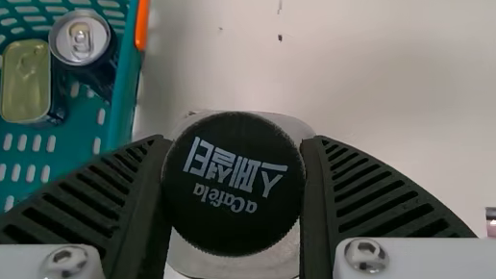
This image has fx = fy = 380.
**Question:** I need the width of the flat tin.
**Answer:** Approx. 0.058 m

**Question:** Find the depth of the flat tin.
**Answer:** Approx. 0.430 m

